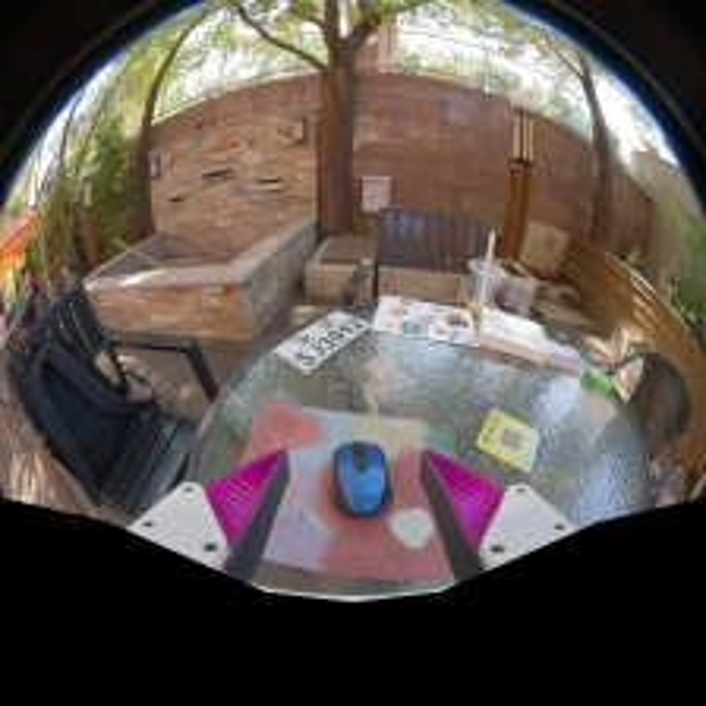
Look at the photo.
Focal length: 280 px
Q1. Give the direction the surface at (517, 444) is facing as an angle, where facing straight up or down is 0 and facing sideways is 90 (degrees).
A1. 0 deg

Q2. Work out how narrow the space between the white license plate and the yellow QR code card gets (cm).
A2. 26 cm

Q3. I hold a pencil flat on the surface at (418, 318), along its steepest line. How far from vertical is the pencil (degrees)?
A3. 88 deg

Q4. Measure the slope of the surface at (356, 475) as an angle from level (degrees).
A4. 7 deg

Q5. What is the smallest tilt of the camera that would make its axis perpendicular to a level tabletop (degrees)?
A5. 52 deg

